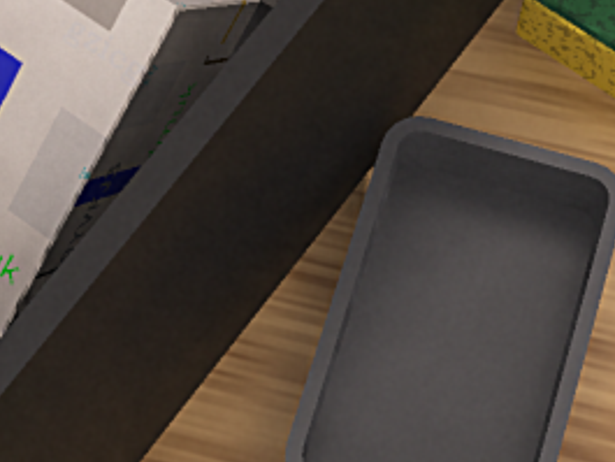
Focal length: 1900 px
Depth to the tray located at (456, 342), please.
61.5cm
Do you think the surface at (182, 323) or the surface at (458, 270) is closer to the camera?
the surface at (182, 323)
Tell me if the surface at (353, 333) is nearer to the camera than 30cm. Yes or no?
no
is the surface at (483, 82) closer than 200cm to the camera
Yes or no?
yes
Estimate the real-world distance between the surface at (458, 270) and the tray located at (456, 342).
2.4cm
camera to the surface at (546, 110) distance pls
64.8cm
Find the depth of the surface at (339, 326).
58.7cm
